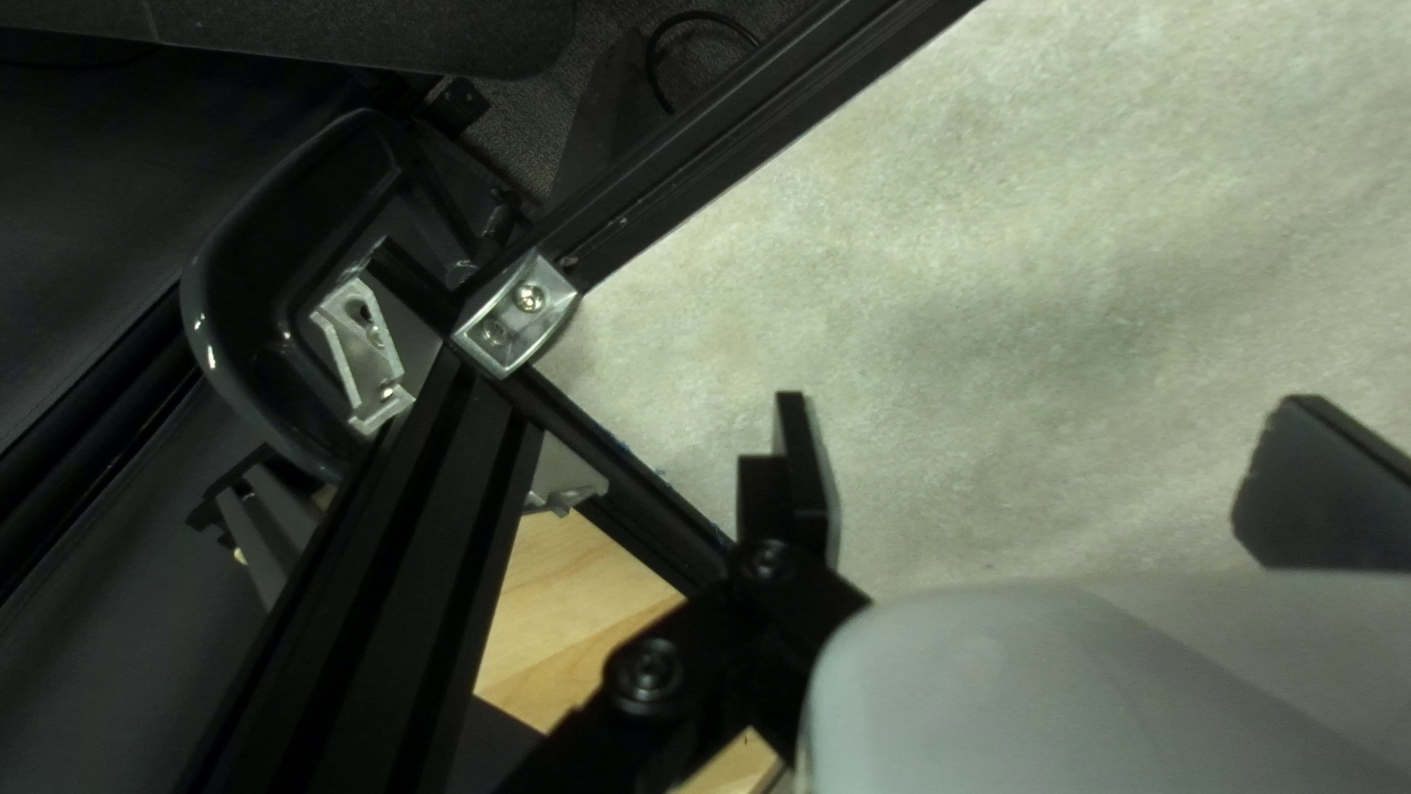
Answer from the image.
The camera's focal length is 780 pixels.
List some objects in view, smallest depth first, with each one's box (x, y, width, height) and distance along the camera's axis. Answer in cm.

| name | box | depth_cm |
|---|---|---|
| silver metal corner bracket | [309, 276, 105, 161] | 20.4 |
| silver metal corner bracket | [450, 249, 130, 130] | 22.5 |
| silver metal corner bracket | [524, 432, 85, 86] | 23.4 |

